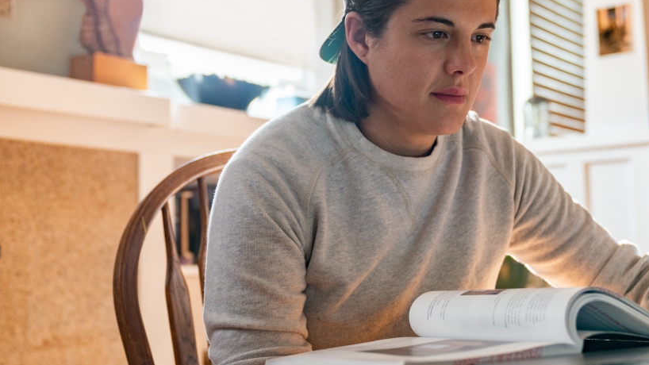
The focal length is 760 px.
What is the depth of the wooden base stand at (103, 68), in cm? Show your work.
Endpoints: (69, 61), (147, 76)
True span ≈ 21.7 cm
Apparent span = √((147 − 69)² + (76 − 61)²) = 79 px
Distance from the camera = focal length × true span / apparent span = 760 × 21.7 / 79 = 208.8 cm
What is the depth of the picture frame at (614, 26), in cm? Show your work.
Endpoints: (614, 6), (614, 53)
True span ≈ 19.8 cm
Apparent span = 53 − 6 = 47 px
Distance from the camera = focal length × true span / apparent span = 760 × 19.8 / 47 = 320.2 cm
